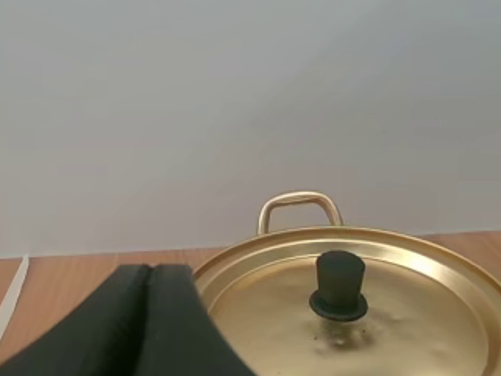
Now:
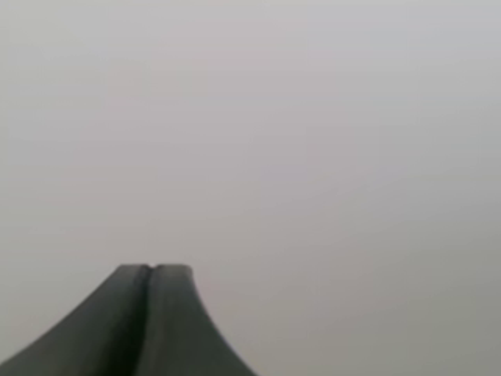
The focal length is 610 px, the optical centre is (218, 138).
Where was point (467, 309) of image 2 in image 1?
out of view
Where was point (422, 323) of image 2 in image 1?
out of view
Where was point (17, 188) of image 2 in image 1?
out of view
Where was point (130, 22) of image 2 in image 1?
out of view
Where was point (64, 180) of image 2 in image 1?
out of view
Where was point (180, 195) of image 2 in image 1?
out of view
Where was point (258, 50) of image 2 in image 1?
out of view
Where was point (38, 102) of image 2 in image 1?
out of view
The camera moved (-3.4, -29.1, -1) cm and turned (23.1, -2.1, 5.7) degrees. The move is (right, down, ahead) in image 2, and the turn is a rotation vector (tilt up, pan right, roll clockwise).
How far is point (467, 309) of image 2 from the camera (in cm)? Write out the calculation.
In image 1: out of view, so can't triangulate
Estimated depth ~ 48.0 cm
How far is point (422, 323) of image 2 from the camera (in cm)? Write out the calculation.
In image 1: out of view, so can't triangulate
Estimated depth ~ 47.8 cm
